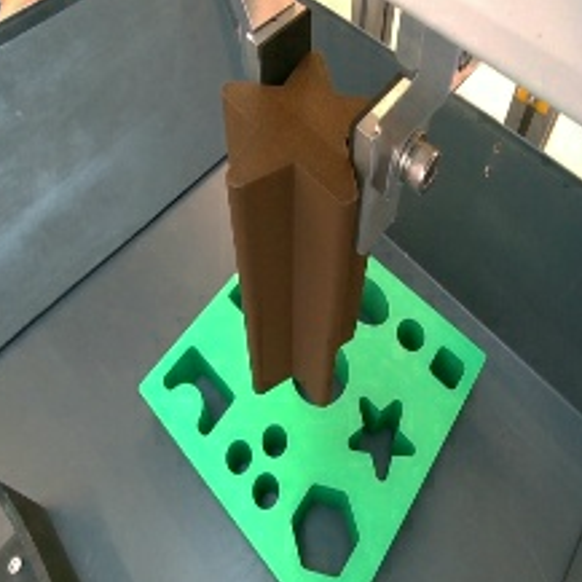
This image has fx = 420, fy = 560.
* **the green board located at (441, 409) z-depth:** 367 millimetres.
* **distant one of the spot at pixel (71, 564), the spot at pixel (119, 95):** The spot at pixel (119, 95).
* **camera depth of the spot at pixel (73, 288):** 493 millimetres.
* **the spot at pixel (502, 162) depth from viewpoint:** 372 millimetres.
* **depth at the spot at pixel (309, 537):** 371 millimetres.
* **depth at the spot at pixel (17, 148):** 460 millimetres.
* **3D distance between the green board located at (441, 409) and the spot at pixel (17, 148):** 486 millimetres.
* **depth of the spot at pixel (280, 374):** 178 millimetres.
